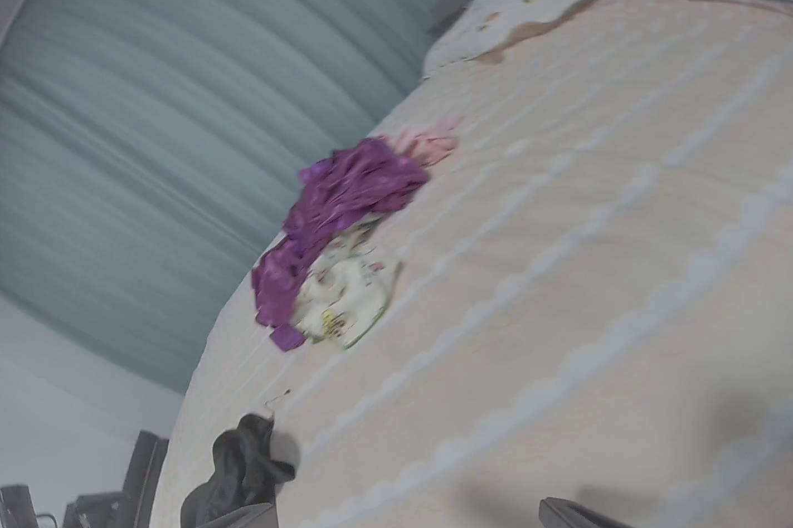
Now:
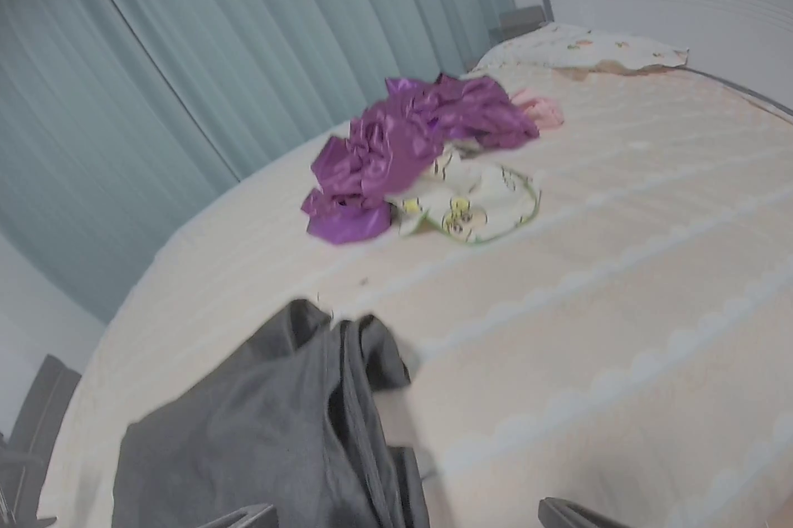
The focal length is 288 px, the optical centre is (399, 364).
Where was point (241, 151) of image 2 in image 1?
[252, 227]
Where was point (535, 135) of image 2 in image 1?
[423, 179]
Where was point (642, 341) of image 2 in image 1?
[412, 451]
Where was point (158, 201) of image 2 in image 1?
[198, 288]
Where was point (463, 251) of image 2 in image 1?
[338, 356]
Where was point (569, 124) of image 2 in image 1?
[461, 145]
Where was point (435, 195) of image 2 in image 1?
[313, 312]
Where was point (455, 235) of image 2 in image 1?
[336, 340]
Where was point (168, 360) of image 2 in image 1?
[209, 447]
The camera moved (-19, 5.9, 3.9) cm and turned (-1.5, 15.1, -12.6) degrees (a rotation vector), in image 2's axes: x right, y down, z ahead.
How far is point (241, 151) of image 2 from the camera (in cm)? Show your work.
In image 1: (252, 227)
Lens distortion: too large to triangulate
Depth by eye ~ 115.0 cm
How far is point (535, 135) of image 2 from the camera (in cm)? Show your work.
In image 1: (423, 179)
Lens distortion: too large to triangulate
Depth by eye ~ 30.7 cm
